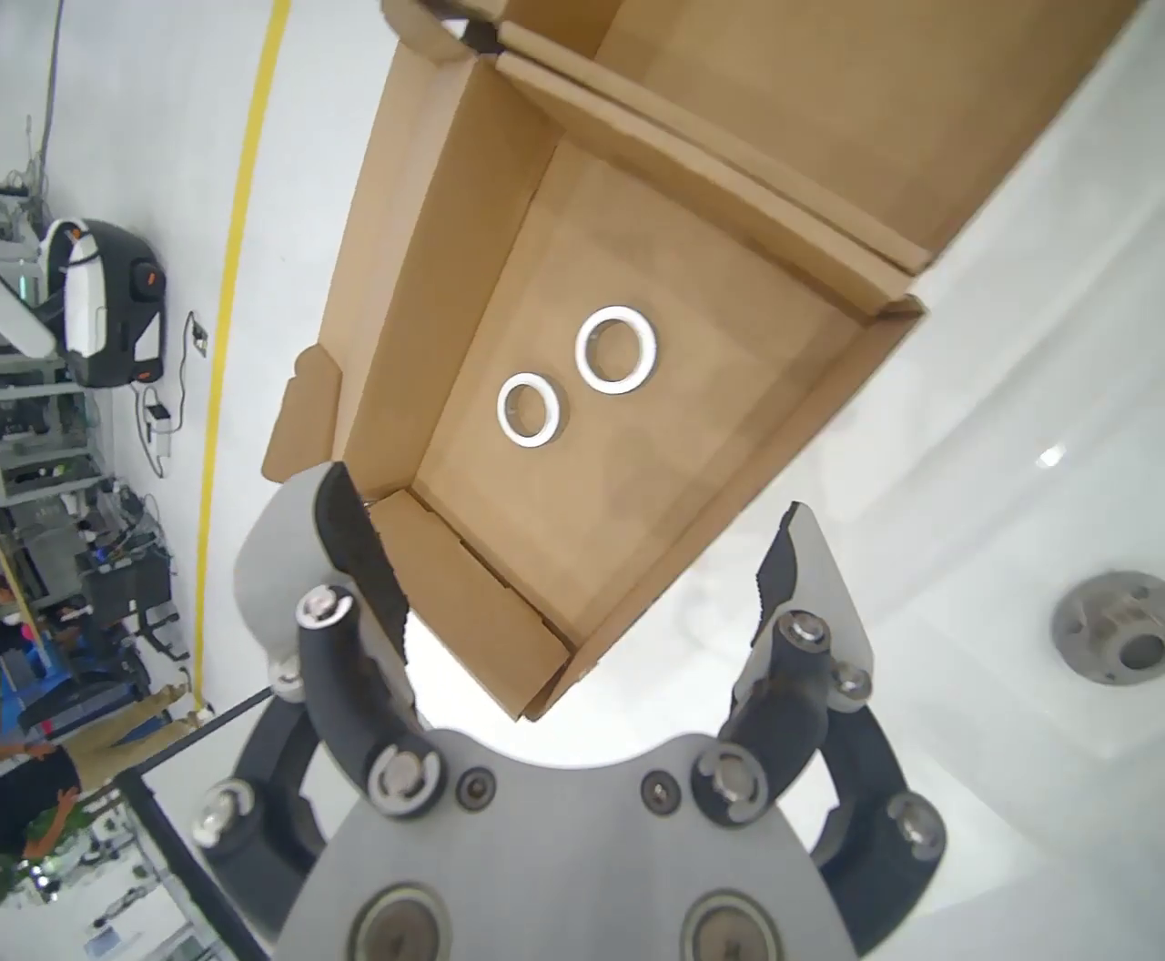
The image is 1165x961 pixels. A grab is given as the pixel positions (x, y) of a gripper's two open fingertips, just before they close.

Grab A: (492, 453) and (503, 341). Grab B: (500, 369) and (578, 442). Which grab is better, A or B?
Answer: B

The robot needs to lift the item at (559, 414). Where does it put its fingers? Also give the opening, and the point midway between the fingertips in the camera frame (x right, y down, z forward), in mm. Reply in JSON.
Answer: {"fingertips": [[522, 357], [545, 459]], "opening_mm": 70, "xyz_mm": [-23, -53, 299]}

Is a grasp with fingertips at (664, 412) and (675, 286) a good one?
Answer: No

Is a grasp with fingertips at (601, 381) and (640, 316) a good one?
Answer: No

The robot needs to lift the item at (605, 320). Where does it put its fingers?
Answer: [[619, 410], [622, 288]]

